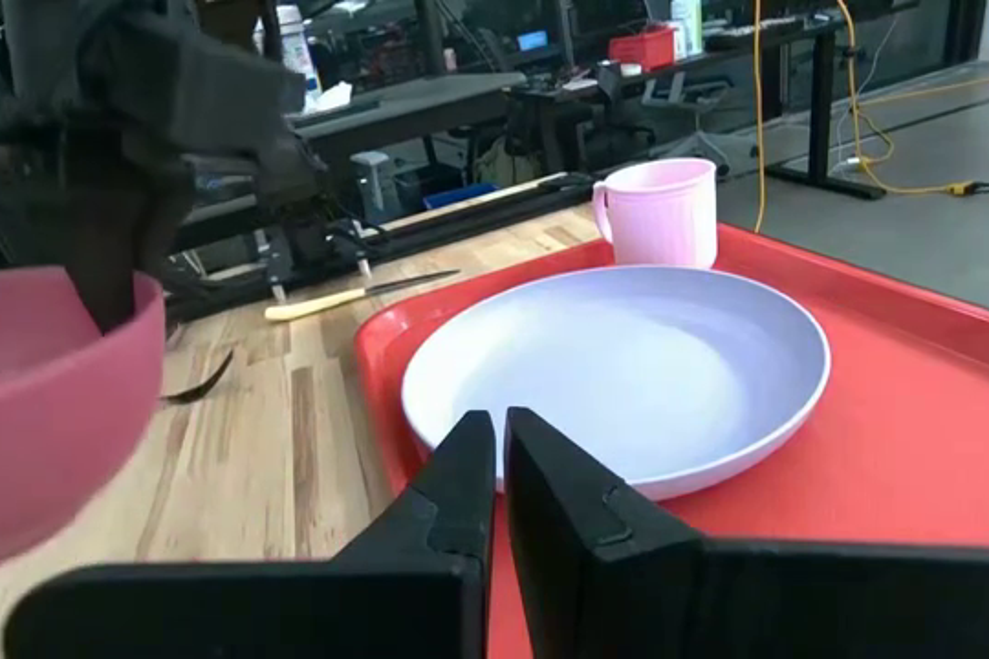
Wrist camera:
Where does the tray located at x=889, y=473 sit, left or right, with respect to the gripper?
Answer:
right
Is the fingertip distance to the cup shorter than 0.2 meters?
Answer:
no
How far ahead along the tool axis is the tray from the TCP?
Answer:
0.145 meters
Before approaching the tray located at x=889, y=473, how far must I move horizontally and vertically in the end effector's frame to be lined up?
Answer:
right: 0.205 meters and down: 0.107 meters
